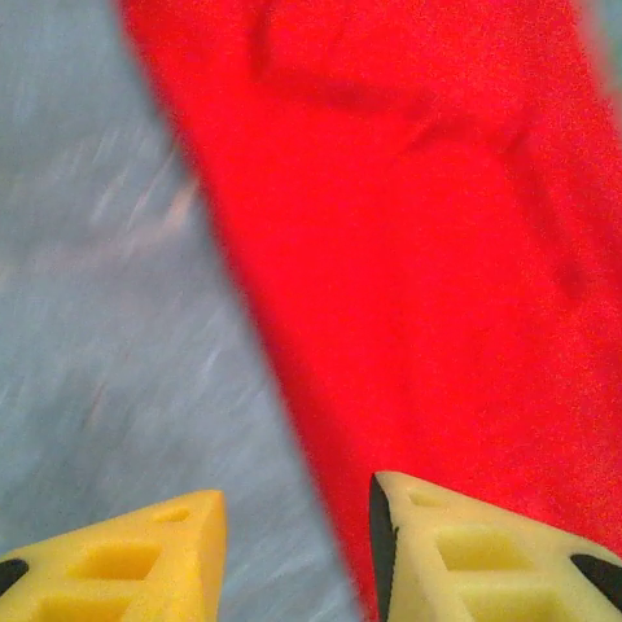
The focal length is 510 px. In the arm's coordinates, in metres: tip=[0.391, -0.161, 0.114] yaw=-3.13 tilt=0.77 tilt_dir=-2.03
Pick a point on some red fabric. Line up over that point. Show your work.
Red fabric: at (430, 206)
Going straight down, the gripper lands at: (186, 465)
Gap right in the image ~ 0.113 m
Gap up in the image ~ 0.117 m
Image right, in the arm's axes = (cos(yaw), sin(yaw)) = (cos(-3.13), sin(-3.13)) = (-1.000, -0.012)
Image up, in the arm's axes = (-sin(yaw), cos(yaw)) = (0.012, -1.000)
Move = gap right * image right + gap up * image up = 0.113 * (-1.000, -0.012) + 0.117 * (0.012, -1.000) = (-0.112, -0.118) m
Target = tip + move = (0.391, -0.161) + (-0.112, -0.118) = (0.279, -0.279) m
Length of the move = sqrt((-0.112)**2 + (-0.118)**2) = 0.163 m
Lined up before moving (within 0.02 m)? 0.163 >= 0.02, so no
